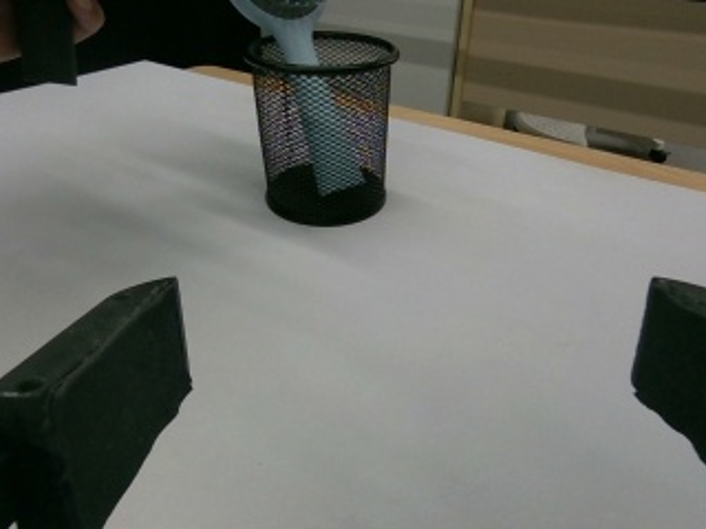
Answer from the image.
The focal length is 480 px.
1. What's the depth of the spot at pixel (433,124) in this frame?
51.3 centimeters.
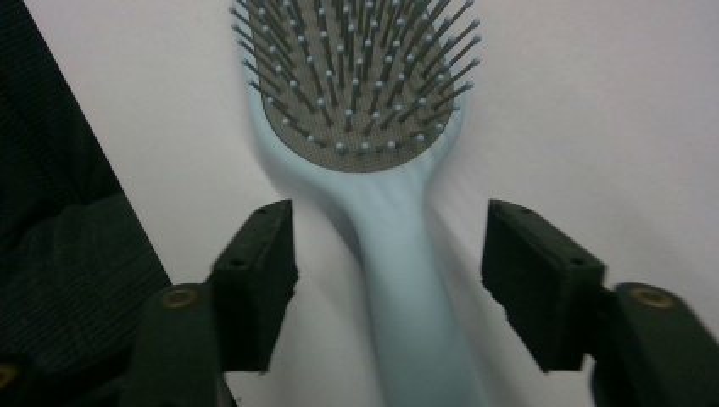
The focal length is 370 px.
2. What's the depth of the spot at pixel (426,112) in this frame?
13.9 centimeters.
